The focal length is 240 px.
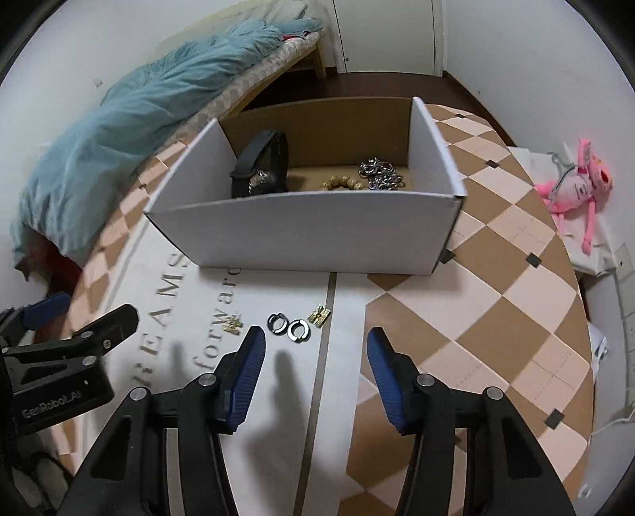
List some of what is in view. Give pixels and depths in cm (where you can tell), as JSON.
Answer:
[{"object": "checkered cloth", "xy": [495, 278], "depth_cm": 13.6}, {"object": "beaded bracelet", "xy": [341, 183]}, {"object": "pink plush toy", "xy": [575, 195]}, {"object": "black watch", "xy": [261, 164]}, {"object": "white cardboard box", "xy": [301, 234], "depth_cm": 12.9}]

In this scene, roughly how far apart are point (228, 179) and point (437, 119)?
266 millimetres

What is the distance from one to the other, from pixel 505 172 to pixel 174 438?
1.223 feet

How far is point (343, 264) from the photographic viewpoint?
151 millimetres

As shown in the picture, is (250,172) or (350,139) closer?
(250,172)

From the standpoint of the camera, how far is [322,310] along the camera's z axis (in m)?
0.15

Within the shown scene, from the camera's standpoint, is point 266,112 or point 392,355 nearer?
point 392,355

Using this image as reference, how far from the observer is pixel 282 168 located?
19.5 centimetres

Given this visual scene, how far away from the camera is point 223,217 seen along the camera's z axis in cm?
12.2

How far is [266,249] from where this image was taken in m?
0.15

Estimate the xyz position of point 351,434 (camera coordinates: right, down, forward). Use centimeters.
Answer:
(1.9, 8.9, 10.9)

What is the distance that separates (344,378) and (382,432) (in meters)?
0.04

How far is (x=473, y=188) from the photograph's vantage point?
0.18m

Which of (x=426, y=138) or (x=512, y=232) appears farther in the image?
(x=512, y=232)

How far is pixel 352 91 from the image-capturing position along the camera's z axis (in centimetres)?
133.6

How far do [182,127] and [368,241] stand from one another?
0.52m

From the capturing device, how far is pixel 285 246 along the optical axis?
0.14 m

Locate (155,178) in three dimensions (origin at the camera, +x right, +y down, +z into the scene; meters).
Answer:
(-0.245, -0.140, 0.297)
